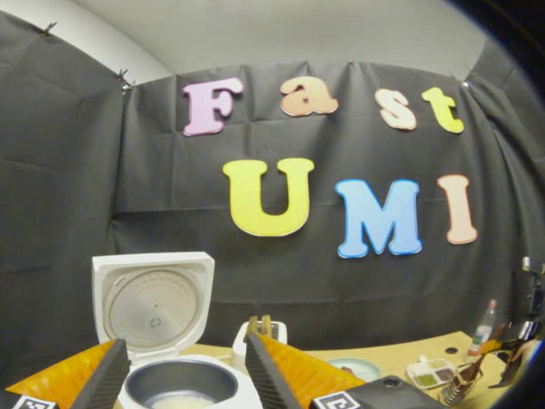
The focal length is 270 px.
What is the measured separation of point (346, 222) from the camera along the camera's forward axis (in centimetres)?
100.5

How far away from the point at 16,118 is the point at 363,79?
5.051 ft

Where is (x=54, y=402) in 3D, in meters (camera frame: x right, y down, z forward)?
(-0.070, 0.083, 0.041)

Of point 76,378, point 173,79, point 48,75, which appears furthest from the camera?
point 173,79

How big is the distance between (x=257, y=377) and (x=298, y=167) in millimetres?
988

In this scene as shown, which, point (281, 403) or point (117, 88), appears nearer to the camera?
point (281, 403)

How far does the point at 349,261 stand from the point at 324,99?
791 mm

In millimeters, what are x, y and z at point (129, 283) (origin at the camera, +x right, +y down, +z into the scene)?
(-257, 168, 404)

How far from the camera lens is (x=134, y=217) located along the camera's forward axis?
3.393 ft

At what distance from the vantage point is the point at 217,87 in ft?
3.91

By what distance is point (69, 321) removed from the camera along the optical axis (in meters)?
0.68

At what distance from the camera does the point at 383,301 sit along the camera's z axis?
3.035 ft

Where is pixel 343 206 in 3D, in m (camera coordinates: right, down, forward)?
(0.288, 0.004, 1.020)

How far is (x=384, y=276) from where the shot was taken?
94.8 cm

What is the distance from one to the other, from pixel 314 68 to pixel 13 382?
201.8cm

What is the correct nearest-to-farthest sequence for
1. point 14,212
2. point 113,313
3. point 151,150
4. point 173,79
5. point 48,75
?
1. point 113,313
2. point 14,212
3. point 48,75
4. point 151,150
5. point 173,79

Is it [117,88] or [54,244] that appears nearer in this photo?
[54,244]

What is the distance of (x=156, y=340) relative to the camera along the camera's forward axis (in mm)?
461

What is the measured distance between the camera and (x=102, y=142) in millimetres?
1032

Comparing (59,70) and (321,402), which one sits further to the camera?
(59,70)

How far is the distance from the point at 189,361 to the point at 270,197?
737 mm

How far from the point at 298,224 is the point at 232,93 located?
0.78 metres

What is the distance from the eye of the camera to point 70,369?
0.224ft
